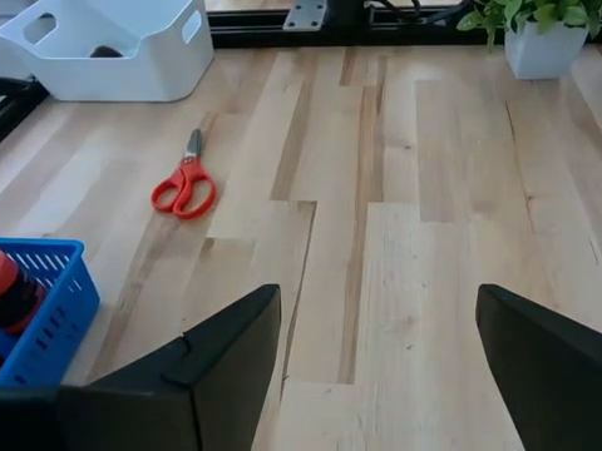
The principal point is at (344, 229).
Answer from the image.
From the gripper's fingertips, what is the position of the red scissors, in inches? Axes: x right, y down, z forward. [-6.1, -2.8, 10.5]
